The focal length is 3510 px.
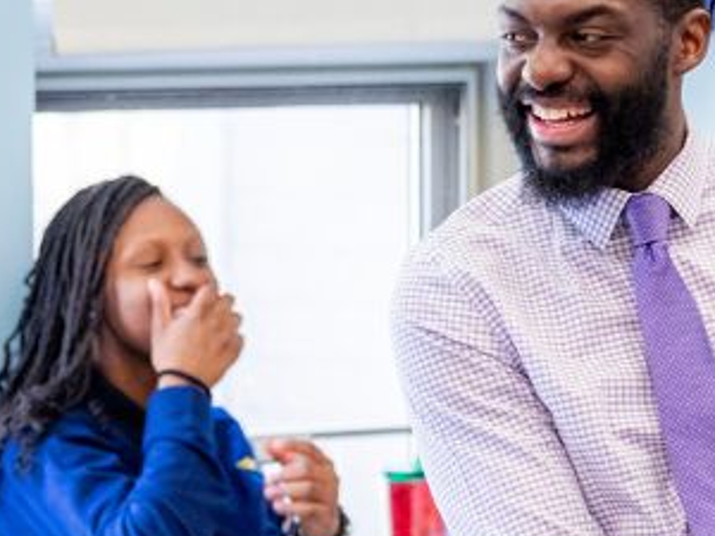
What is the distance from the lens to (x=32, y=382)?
421cm

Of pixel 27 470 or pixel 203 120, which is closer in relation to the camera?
pixel 27 470

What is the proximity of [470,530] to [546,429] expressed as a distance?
4.9 inches

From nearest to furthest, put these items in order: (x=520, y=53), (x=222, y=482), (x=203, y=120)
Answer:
(x=520, y=53), (x=222, y=482), (x=203, y=120)

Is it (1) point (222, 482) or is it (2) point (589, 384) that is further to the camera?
(1) point (222, 482)

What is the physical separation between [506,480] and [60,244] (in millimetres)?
1174

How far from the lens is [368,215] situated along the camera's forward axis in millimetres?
5232

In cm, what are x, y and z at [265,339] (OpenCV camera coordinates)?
(-13, 10, 511)

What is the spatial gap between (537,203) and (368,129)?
1.92 m

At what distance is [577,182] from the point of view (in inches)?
126

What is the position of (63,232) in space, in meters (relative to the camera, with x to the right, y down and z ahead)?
(-0.36, -0.04, 4.30)

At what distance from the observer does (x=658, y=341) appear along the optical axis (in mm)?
3201

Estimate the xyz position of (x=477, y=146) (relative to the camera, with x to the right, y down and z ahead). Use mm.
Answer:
(180, -181, 5230)

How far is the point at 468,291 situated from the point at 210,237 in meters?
1.74

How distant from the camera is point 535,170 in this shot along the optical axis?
324cm

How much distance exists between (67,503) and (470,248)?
0.91 meters

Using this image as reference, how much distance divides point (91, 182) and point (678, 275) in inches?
65.5

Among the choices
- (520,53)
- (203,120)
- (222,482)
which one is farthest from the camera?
(203,120)

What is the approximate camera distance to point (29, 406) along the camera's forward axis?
4159 millimetres

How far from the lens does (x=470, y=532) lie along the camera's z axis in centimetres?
331

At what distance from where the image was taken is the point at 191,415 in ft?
13.5

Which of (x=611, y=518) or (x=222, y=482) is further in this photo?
(x=222, y=482)

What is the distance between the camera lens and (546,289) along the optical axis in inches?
129
